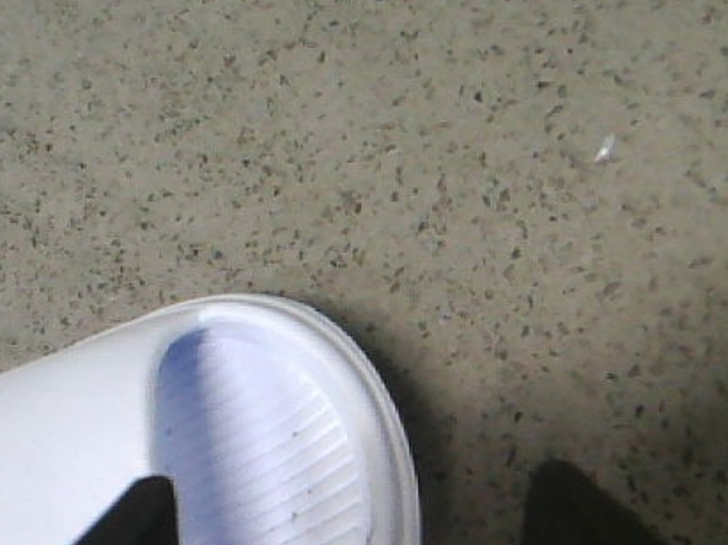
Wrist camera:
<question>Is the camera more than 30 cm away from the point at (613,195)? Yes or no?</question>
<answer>No</answer>
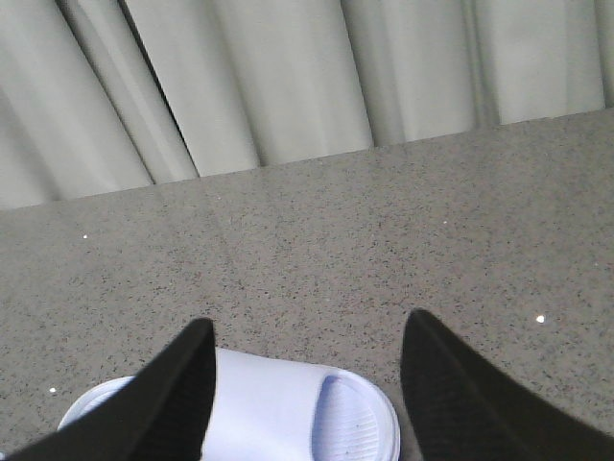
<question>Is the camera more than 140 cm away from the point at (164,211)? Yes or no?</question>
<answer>No</answer>
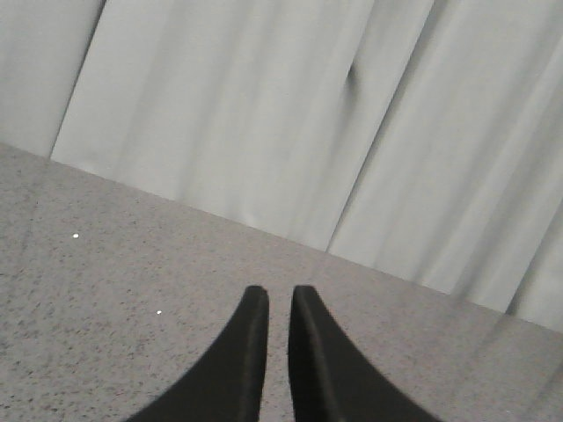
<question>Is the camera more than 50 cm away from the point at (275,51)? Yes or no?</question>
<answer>Yes</answer>
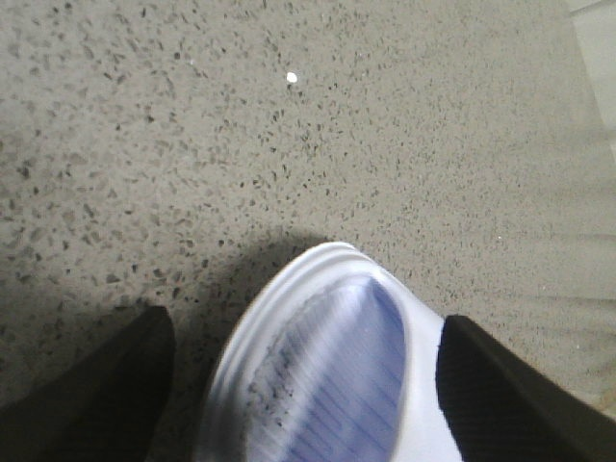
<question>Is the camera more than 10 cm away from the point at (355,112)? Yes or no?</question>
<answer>Yes</answer>
